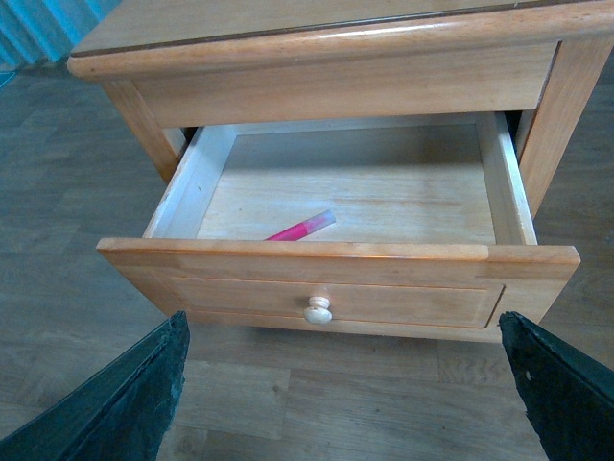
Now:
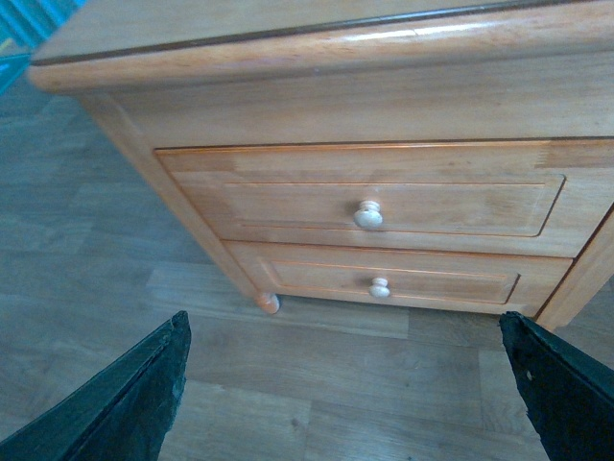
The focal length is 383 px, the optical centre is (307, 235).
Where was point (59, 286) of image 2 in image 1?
[46, 283]
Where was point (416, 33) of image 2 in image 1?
[365, 33]
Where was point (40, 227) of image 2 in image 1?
[25, 230]
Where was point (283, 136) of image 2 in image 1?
[270, 115]
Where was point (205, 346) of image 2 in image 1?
[191, 328]
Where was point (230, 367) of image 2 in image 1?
[215, 345]
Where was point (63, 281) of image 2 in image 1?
[50, 278]
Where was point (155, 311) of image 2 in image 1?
[143, 300]
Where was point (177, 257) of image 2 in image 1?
hidden
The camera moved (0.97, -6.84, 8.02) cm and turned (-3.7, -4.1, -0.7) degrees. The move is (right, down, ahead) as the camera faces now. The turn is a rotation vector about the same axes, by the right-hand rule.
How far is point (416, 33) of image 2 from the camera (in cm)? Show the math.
Match in image 1: (365, 33)
Lens distortion: small
Without the rotation = (365, 33) rotated by (3.7, 4.1, 0.7) degrees = (399, -2)
Parallax in y = -2 - 33 = -35 px
Pixels from centre = -2 - 235 = -237 px
Depth = (focal length * move down - pixels from centre * move ahead) / parallax = (383 * (-6.84) - (-237) * 8.02) / (-35) = (-2619.72 - (-1900.74)) / (-35) = -718.98 / (-35) = 20.5 cm
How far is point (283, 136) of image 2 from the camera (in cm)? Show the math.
Match in image 1: (270, 115)
Lens distortion: small
Without the rotation = (270, 115) rotated by (3.7, 4.1, 0.7) degrees = (299, 88)
Parallax in y = 88 - 136 = -48 px
Pixels from centre = 88 - 235 = -147 px
Depth = (focal length * move down - pixels from centre * move ahead) / parallax = (383 * (-6.84) - (-147) * 8.02) / (-48) = (-2619.72 - (-1178.94)) / (-48) = -1440.78 / (-48) = 30.0 cm
